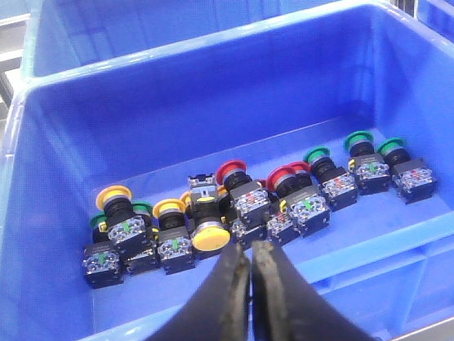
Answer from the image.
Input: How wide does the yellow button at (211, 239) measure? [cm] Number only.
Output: 3.7
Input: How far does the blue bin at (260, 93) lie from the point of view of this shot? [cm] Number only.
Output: 51.0
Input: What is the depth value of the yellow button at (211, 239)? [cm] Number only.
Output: 40.3
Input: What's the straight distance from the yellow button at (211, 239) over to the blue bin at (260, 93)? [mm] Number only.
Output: 207
